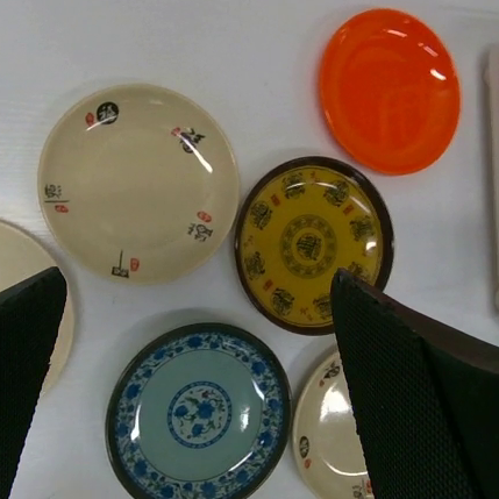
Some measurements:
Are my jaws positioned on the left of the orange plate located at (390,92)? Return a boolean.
True

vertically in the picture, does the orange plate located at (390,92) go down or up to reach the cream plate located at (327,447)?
down

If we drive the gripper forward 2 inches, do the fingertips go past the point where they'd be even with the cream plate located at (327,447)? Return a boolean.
True

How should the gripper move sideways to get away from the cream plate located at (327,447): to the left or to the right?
left

